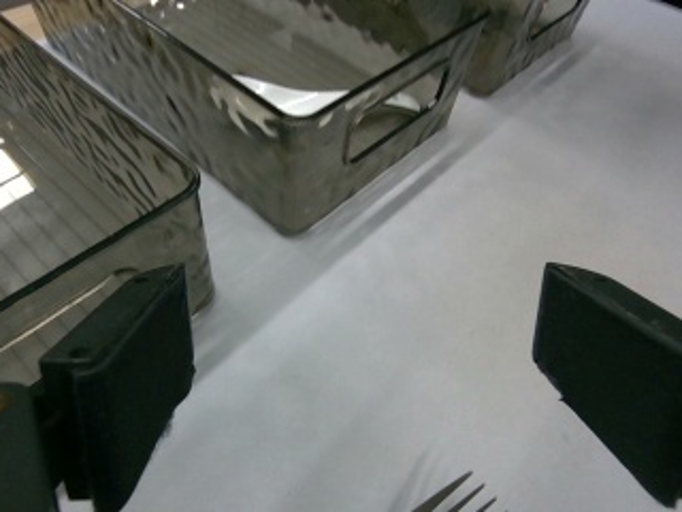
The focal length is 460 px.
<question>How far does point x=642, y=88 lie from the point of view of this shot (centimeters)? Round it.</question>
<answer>The camera sees point x=642, y=88 at a depth of 37 cm.</answer>
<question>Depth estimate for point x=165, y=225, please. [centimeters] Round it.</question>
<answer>The estimated depth of point x=165, y=225 from the camera is 15 cm.</answer>
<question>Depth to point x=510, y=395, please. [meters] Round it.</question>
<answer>Looking through the camera, point x=510, y=395 is about 0.20 m away.</answer>
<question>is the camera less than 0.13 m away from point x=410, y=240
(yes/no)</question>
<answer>No.</answer>
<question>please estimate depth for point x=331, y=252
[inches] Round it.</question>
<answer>The estimated depth of point x=331, y=252 from the camera is 9 in.</answer>
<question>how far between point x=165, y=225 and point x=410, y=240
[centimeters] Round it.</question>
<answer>Point x=165, y=225 and point x=410, y=240 are 14 cm apart.</answer>
